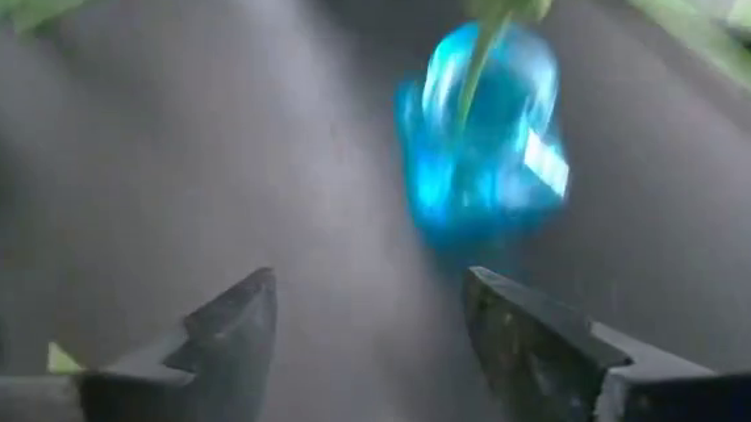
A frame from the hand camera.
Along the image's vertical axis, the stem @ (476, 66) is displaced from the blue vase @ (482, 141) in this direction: up.
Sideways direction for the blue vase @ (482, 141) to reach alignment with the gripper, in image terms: left.
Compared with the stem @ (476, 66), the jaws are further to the left in the image.
